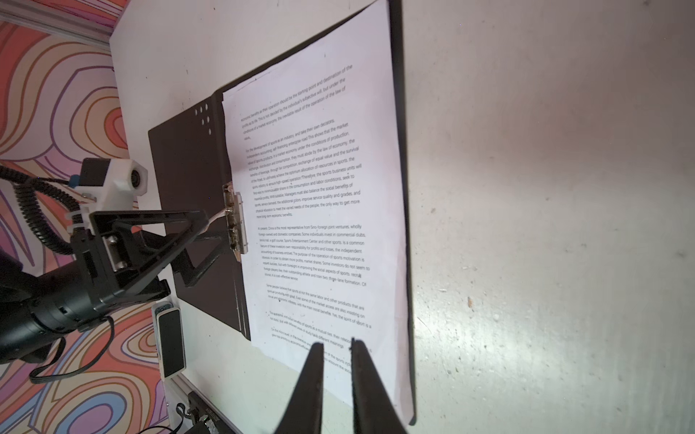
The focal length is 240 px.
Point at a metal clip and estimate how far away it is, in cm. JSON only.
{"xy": [232, 198], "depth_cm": 30.7}
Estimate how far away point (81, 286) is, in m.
0.219
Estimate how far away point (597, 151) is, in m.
0.117
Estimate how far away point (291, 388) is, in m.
0.299
